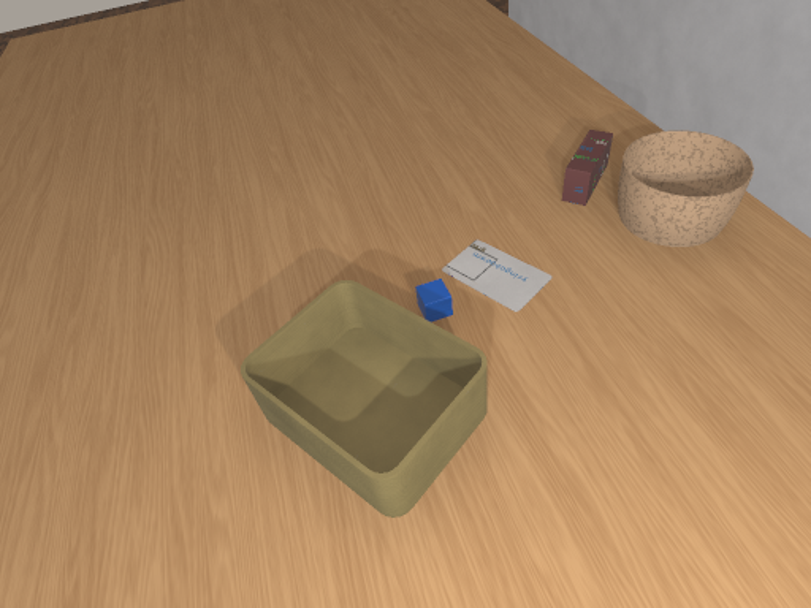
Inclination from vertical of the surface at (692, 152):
3 deg
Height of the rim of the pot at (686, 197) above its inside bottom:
54 mm
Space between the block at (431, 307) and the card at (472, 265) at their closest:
24 mm
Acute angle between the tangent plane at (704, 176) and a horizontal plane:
82 deg
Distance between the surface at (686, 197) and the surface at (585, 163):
110 mm
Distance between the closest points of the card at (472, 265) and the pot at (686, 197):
95 mm
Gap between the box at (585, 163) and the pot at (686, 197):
25 mm
